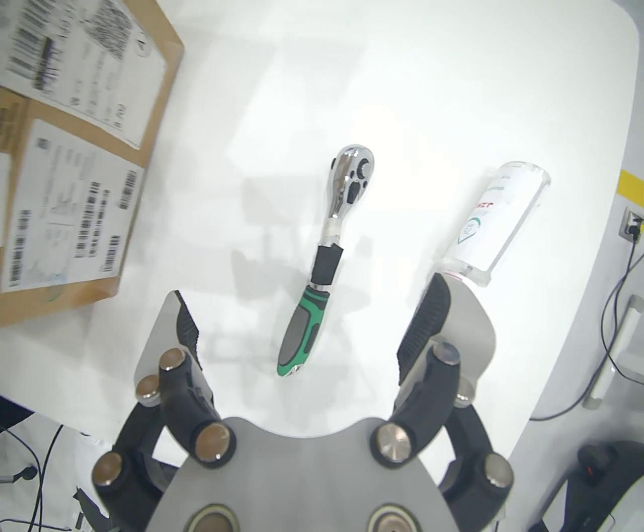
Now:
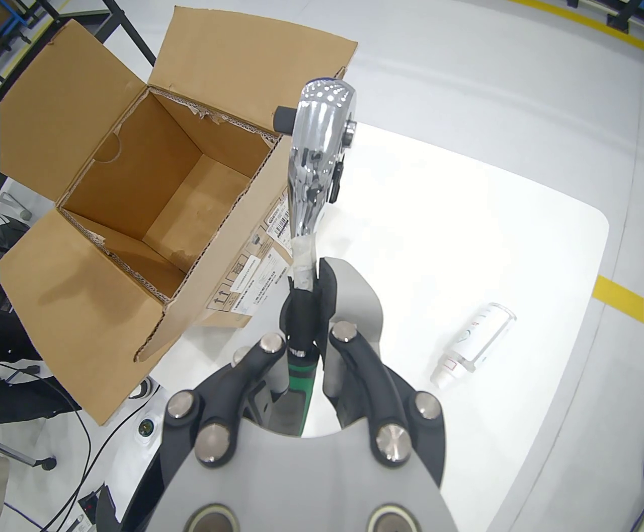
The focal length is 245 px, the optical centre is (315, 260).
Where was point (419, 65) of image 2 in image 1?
out of view
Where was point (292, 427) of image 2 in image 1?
moved
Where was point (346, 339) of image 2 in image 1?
moved
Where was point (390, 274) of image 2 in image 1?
[333, 150]
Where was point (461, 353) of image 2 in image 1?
[466, 259]
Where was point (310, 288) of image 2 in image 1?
moved
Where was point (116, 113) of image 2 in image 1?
out of view
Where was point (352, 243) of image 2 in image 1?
[254, 106]
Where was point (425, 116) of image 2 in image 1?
out of view
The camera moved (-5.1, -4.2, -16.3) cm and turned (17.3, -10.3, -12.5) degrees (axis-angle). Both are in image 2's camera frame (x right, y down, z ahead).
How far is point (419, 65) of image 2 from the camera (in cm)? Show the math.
Same point in image 1: out of view, so can't triangulate
Estimated depth ≈ 124.0 cm
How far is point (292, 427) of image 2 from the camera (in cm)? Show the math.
Same point in image 1: it moved, so can't triangulate
Estimated depth ≈ 11.4 cm
